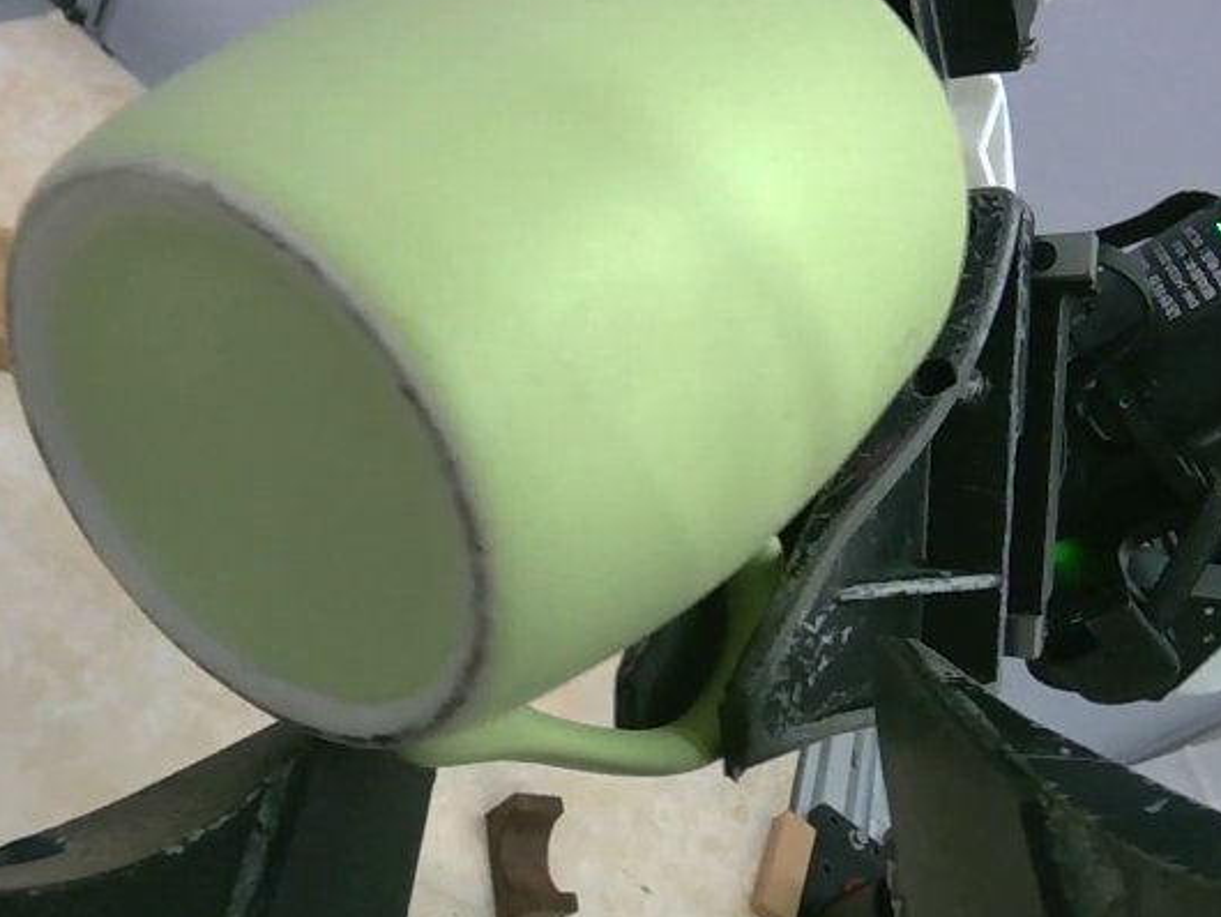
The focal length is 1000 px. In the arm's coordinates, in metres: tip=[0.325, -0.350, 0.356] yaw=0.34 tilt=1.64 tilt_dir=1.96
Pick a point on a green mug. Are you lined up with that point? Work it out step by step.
Green mug: at (487, 275)
Going straight down, the gripper lands at: (621, 695)
Gap right in the picture ≈ -0.055 m
Gap up in the picture ≈ -0.025 m (measured parallel to the ground, though from here the point appears above the landing spot)
Picture right, in the arm's axes = (cos(yaw), sin(yaw)) = (cos(0.34), sin(0.34)) = (0.943, 0.333)
Picture up, in the arm's axes = (-sin(yaw), cos(yaw)) = (-0.333, 0.943)
Move = gap right × picture right + gap up × picture up = -0.055 × (0.943, 0.333) + (-0.025) × (-0.333, 0.943) = (-0.044, -0.042) m
Target = tip + move = (0.325, -0.350) + (-0.044, -0.042) = (0.281, -0.392) m
Length of the move = √((-0.044)² + (-0.042)²) = 0.061 m
Lined up (within 0.02 m)? 0.061 ≥ 0.02, so no
